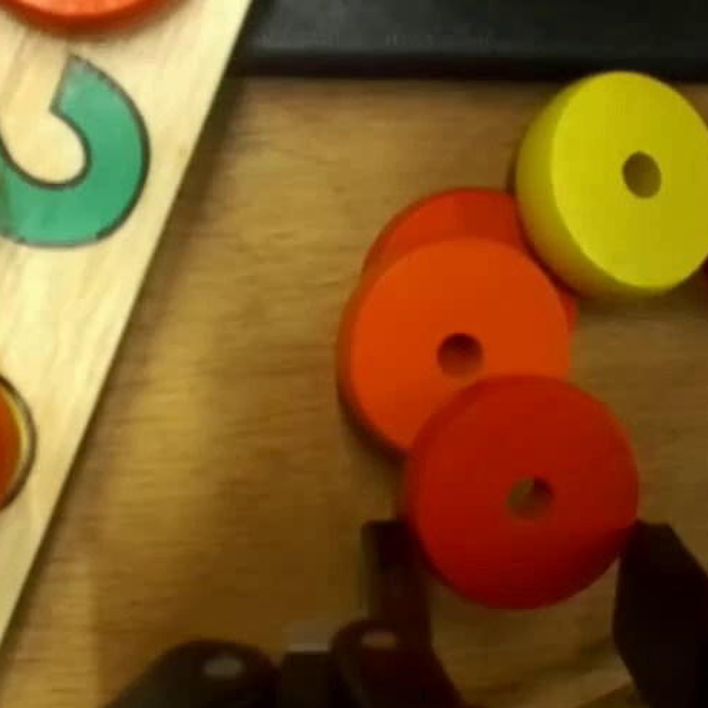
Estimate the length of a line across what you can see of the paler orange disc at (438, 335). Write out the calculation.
True span ≈ 3.7 cm
Edges: (339, 381), (552, 284)
Apparent span = √((552 - 339)² + (381 - 284)²) = 234 px
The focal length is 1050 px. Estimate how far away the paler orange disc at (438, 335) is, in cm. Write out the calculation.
Distance = focal length · true span / apparent span = 1050 · 3.7 / 234 = 16.6 cm
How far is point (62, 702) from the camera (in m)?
0.186
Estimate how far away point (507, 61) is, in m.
0.164
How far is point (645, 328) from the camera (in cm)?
18.9
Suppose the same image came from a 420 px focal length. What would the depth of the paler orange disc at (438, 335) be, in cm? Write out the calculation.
Distance = focal length · true span / apparent span = 420 · 3.7 / 234 = 6.6 cm
